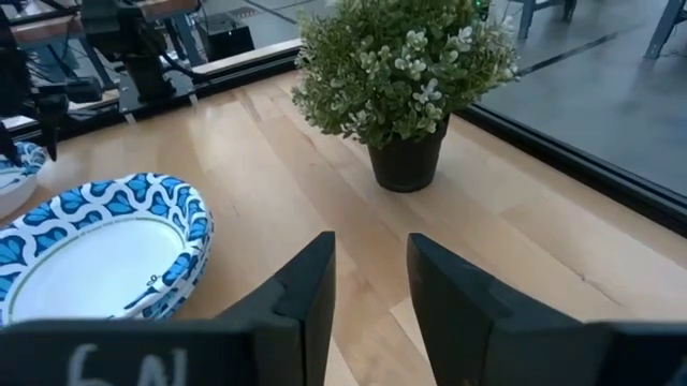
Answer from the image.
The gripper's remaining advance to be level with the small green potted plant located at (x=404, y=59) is 14.3 cm.
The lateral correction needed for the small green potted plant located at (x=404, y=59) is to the right.
